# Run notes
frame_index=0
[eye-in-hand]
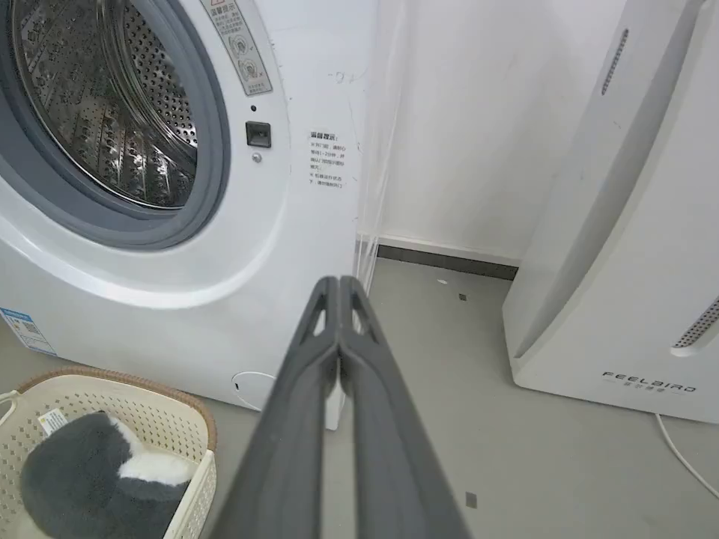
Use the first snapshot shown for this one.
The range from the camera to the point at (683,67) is 37.5 centimeters.
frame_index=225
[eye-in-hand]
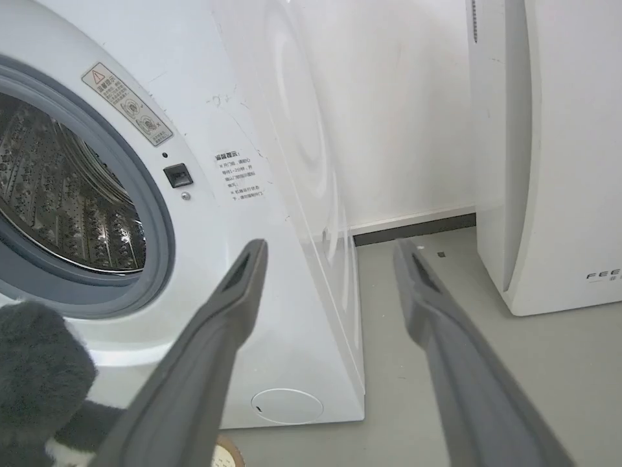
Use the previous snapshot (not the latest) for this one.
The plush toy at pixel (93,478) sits 40.3 centimeters from the camera.
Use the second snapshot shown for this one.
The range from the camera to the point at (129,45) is 24.2 centimeters.
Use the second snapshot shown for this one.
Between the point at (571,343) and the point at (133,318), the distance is 71.0 centimeters.
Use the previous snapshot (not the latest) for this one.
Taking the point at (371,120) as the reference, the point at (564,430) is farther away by 34.4 centimeters.
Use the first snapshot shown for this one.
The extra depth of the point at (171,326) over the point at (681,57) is 11.4 centimeters.
